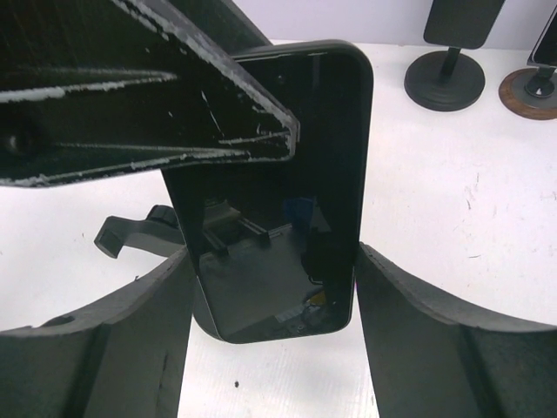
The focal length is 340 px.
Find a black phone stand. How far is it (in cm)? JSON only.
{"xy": [446, 80], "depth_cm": 49.6}
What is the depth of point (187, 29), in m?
0.08
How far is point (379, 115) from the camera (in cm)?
50.6
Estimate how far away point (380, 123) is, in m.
0.50
